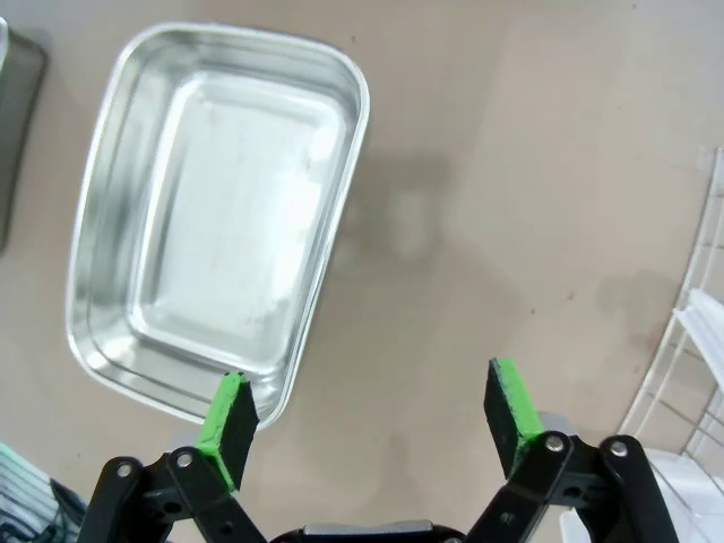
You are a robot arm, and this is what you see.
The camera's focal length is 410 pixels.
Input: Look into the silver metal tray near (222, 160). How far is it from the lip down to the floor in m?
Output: 0.054 m.
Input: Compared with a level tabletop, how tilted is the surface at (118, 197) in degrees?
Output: 80°.
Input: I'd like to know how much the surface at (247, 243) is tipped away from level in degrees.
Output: 0°.
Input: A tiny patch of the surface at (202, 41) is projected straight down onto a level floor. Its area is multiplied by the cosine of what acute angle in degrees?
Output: 84°.
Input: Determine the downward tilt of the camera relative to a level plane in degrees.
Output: 81°.
